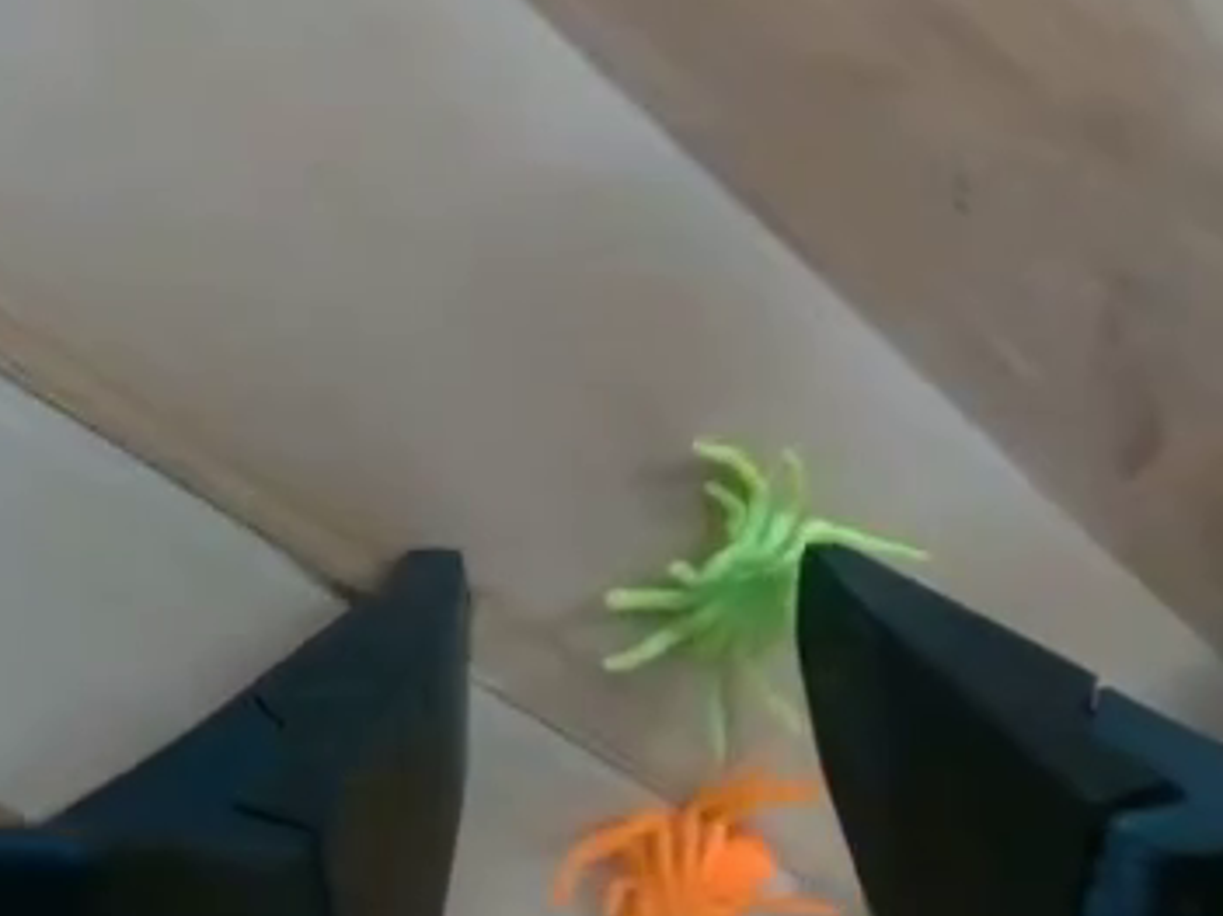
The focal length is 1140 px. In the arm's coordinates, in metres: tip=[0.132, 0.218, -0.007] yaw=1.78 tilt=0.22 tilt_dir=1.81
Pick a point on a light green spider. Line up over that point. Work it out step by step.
Light green spider: pixel (747, 579)
Where the gripper would land: (644, 566)
Gap right in the picture ≈ 0.012 m
Gap up in the picture ≈ -0.003 m
Picture right, in the arm's axes = (cos(yaw), sin(yaw)) = (cos(1.78), sin(1.78)) = (-0.208, 0.978)
Picture up, in the arm's axes = (-sin(yaw), cos(yaw)) = (-0.978, -0.208)
Move = gap right × picture right + gap up × picture up = 0.012 × (-0.208, 0.978) + (-0.003) × (-0.978, -0.208) = (0.000, 0.012) m
New position = tip + move = (0.132, 0.218) + (0.000, 0.012) = (0.132, 0.230) m
Distance to move = √(0.000² + 0.012²) = 0.012 m
Lined up to begin with (within 0.02 m)? 0.012 < 0.02, so yes
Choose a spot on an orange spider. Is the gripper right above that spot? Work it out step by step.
Orange spider: pixel (684, 868)
Where the gripper would land: (644, 566)
Gap right in the picture ≈ 0.006 m
Gap up in the picture ≈ -0.039 m
Picture right, in the arm's axes = (cos(yaw), sin(yaw)) = (cos(1.78), sin(1.78)) = (-0.208, 0.978)
Picture up, in the arm's axes = (-sin(yaw), cos(yaw)) = (-0.978, -0.208)
Move = gap right × picture right + gap up × picture up = 0.006 × (-0.208, 0.978) + (-0.039) × (-0.978, -0.208) = (0.037, 0.014) m
New position = tip + move = (0.132, 0.218) + (0.037, 0.014) = (0.169, 0.232) m
Distance to move = √(0.037² + 0.014²) = 0.040 m
Lined up (within 0.02 m)? 0.040 ≥ 0.02, so no
